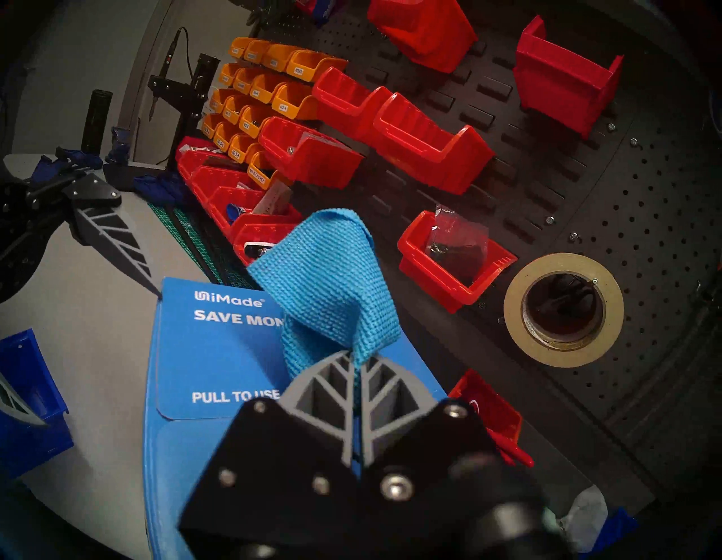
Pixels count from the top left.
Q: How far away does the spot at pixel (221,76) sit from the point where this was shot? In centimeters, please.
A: 65.7 centimeters.
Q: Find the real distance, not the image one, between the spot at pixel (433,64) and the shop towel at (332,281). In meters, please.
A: 0.437 meters.
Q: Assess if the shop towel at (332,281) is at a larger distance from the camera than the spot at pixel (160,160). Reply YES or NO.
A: NO.
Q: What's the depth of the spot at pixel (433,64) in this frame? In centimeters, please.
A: 37.6 centimeters.
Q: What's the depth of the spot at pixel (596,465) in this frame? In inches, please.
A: 12.4 inches.
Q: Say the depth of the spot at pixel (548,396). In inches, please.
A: 14.1 inches.
